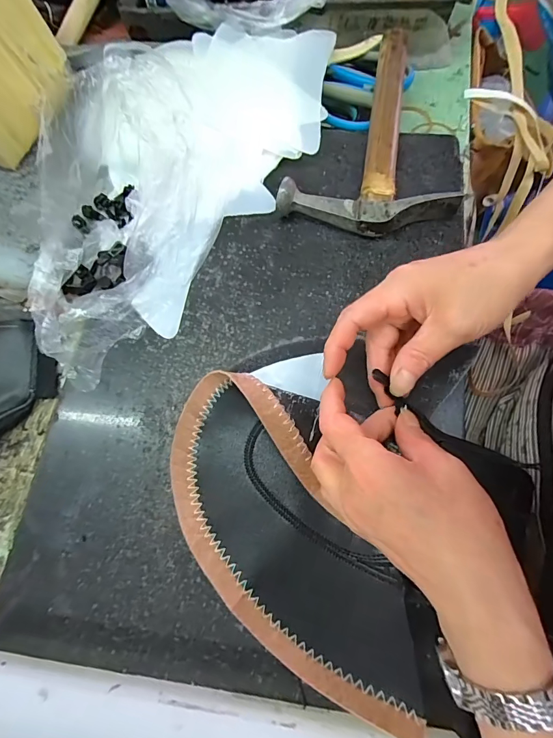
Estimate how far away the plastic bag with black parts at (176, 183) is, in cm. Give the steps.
Edges: (334, 34), (61, 382)
True size ≈ 36.3 cm
Size in pixels = √((334 - 61)² + (382 - 34)²) = 442 px
Focal length ≈ 380 px
Distance = focal length · true size / size in pixels = 380 · 36.3 / 442 = 31.2 cm
